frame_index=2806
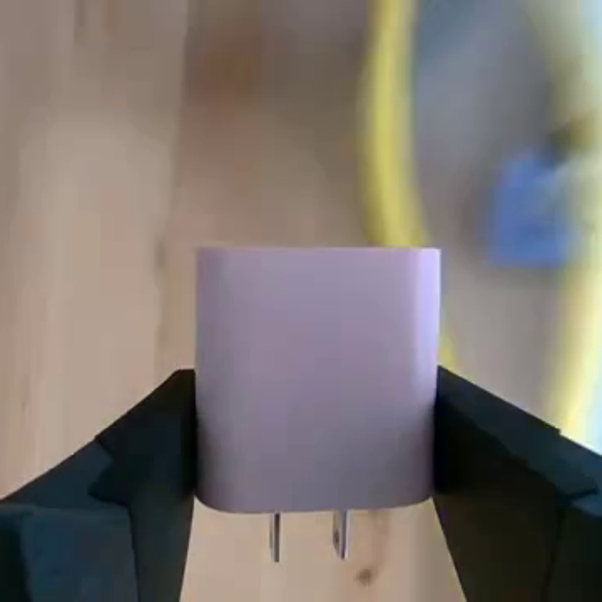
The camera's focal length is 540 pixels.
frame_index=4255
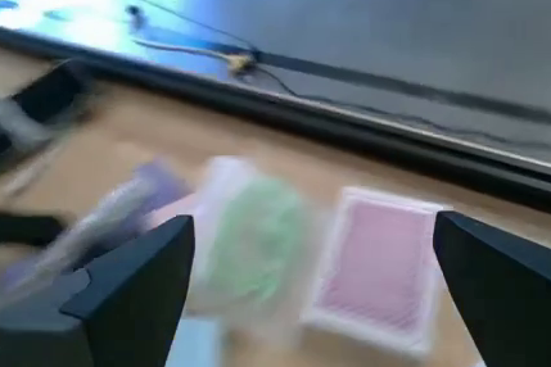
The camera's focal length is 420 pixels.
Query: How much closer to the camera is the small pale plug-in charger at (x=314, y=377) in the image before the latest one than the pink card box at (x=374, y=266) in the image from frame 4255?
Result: 0.162 m
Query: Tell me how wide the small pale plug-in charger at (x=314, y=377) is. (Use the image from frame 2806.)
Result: ~0.037 m
